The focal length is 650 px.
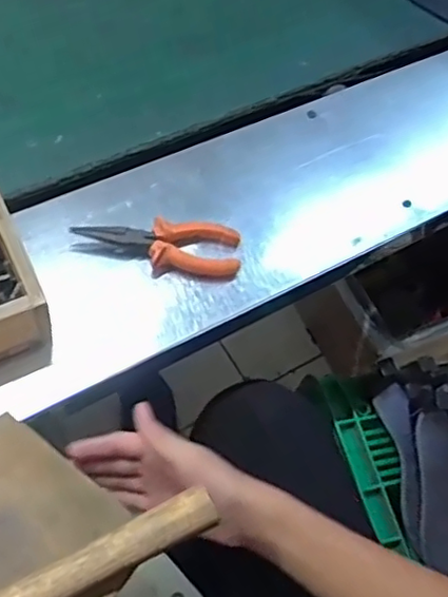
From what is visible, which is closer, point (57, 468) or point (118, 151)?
point (57, 468)

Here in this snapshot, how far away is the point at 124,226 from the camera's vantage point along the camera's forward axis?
62.4cm

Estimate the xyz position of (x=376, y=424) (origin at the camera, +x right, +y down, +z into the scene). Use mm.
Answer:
(180, 148, 800)

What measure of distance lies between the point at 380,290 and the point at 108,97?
3.270 feet

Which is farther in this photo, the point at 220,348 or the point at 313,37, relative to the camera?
the point at 220,348

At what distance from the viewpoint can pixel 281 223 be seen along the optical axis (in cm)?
65.4

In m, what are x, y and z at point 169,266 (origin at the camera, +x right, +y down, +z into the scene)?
(-0.051, -0.030, 0.597)

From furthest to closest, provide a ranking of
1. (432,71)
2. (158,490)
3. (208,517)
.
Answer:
(432,71), (158,490), (208,517)

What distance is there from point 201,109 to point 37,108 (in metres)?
0.189

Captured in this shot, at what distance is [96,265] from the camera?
717 mm

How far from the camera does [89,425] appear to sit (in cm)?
101.0

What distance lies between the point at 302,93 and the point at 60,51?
298 millimetres

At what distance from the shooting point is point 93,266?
719 millimetres

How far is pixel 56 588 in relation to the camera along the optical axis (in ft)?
1.368

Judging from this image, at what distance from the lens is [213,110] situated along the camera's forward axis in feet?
2.414

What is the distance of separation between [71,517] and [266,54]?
58.2 cm

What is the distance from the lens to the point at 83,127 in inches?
28.00

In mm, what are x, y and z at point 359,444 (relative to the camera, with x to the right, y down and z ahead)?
(156, 168, 782)

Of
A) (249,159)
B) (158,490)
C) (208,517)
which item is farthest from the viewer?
(249,159)

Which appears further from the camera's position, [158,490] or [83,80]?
[83,80]

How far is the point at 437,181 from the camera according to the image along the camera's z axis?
719 millimetres

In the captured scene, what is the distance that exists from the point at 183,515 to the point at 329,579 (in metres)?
0.126

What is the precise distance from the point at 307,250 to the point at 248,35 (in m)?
0.309
